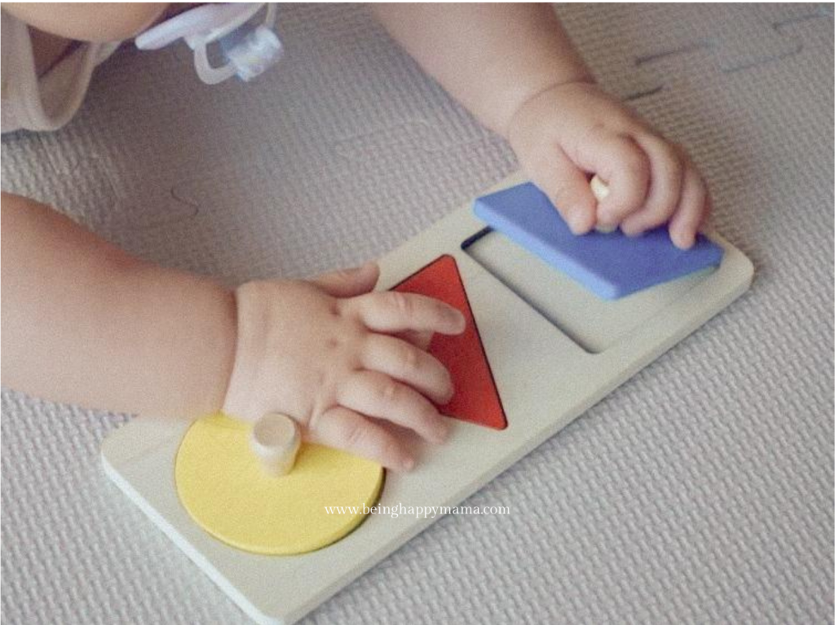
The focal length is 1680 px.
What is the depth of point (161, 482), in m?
0.649
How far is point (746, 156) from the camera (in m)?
0.797
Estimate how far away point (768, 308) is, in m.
0.734
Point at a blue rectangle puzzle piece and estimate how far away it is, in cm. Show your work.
Location: (593, 250)
Edge pixels: (475, 210), (716, 266)
Size in pixels = √((716 - 475)² + (266 - 210)²) = 247 px
Physical size ≈ 10.3 cm
Depth = focal length · physical size / size in pixels = 1680 · 10.3 / 247 = 70.1 cm
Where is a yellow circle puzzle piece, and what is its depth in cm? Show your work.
Location: (267, 496)
Edge pixels: (174, 472), (370, 507)
Size in pixels = √((370 - 174)² + (507 - 472)²) = 199 px
Physical size ≈ 7.6 cm
Depth = focal length · physical size / size in pixels = 1680 · 7.6 / 199 = 64.2 cm
